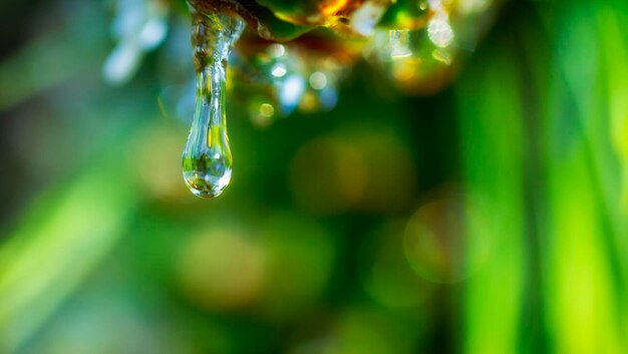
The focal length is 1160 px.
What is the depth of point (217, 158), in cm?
11.4
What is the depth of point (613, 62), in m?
0.150
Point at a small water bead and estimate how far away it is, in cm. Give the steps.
Location: (211, 104)
Opposite edges: (205, 197), (215, 14)
Apparent span = sqrt((215 - 205)^2 + (197 - 14)^2) = 183 px
Actual span: about 1.8 cm
Depth = focal length * actual span / apparent span = 1160 * 1.8 / 183 = 11.4 cm
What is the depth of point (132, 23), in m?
0.144
